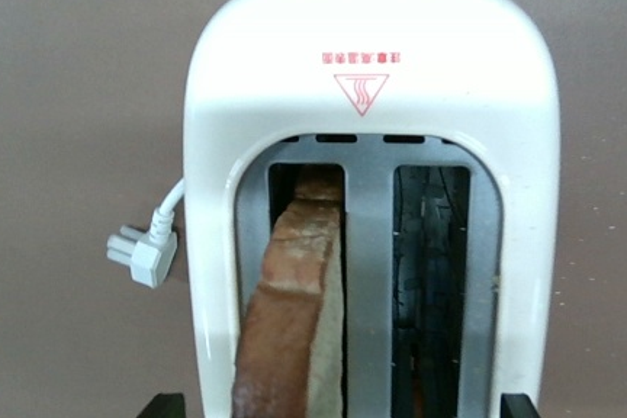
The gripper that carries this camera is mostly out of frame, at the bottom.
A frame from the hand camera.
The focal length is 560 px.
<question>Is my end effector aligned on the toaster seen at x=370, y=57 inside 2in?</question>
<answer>no</answer>
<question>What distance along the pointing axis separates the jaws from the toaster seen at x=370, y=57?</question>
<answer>about 0.015m</answer>
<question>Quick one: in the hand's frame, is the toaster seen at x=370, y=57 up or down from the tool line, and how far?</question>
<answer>up 0.103m</answer>
